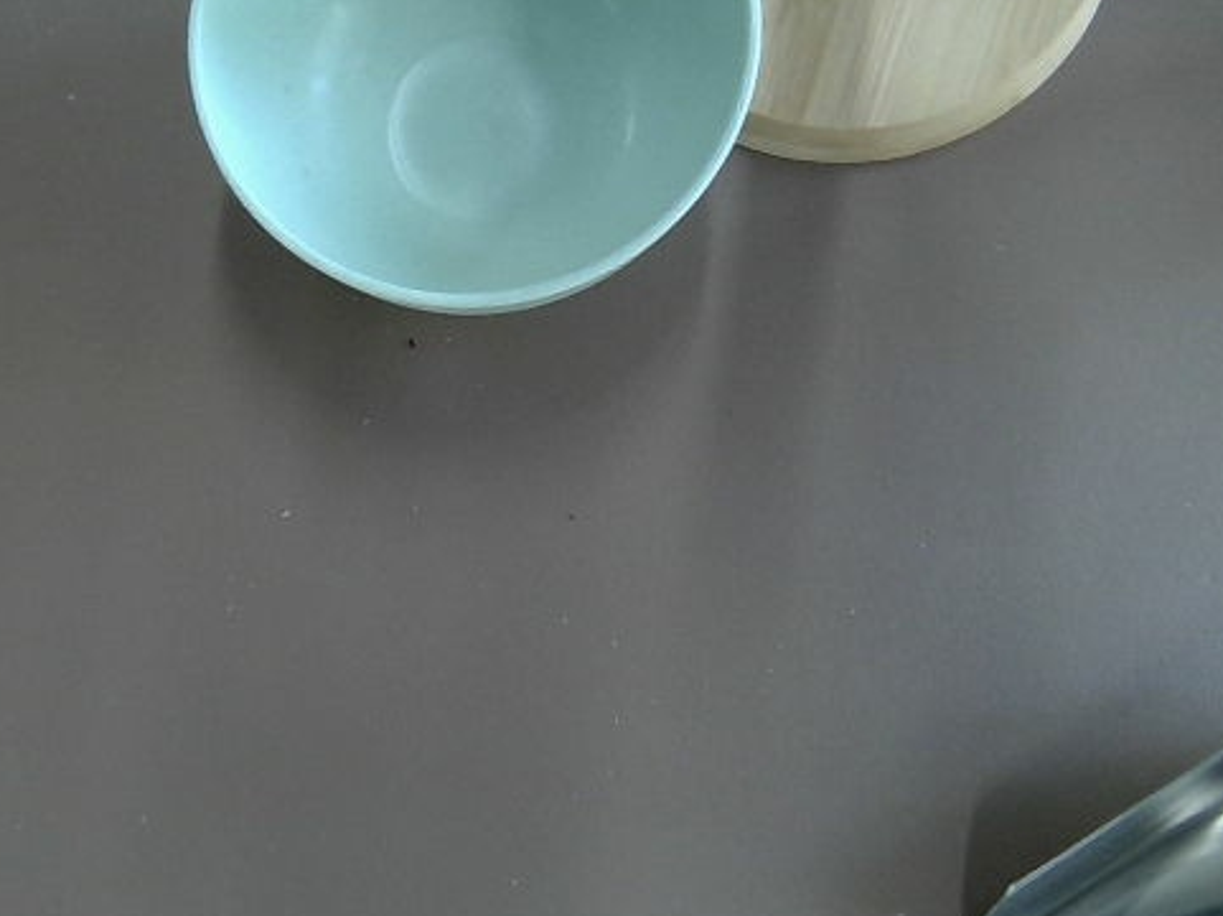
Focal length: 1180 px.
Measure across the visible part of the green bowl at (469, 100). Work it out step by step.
Real size: about 12.9 cm
Edges: (197, 104), (748, 104)
Size in pixels = 748 - 197 = 551 px
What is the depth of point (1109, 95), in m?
0.32
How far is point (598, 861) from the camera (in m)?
0.31
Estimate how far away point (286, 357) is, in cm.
32.8
